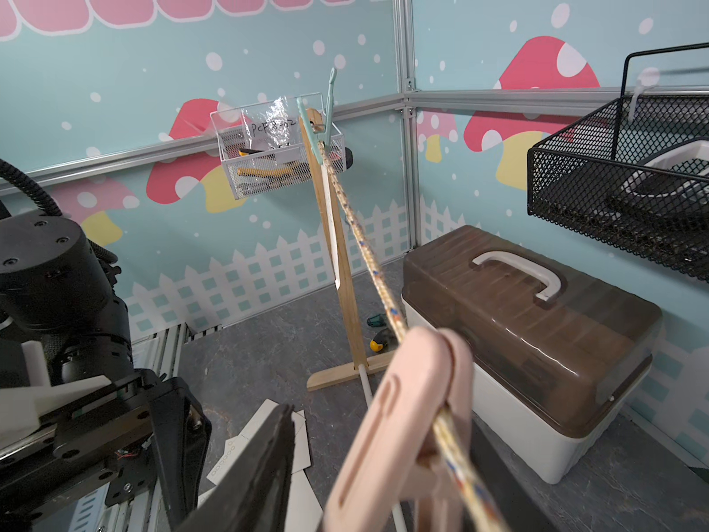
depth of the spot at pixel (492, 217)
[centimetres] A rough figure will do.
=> Close to 66 centimetres.
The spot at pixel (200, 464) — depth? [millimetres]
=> Around 210 millimetres.
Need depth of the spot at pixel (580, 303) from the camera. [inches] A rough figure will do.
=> 15 inches.
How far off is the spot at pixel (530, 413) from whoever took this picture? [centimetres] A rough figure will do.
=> Looks like 38 centimetres.
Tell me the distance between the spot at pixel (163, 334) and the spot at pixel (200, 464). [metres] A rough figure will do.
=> Around 0.72 metres, point to point.
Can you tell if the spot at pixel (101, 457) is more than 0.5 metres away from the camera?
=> No.
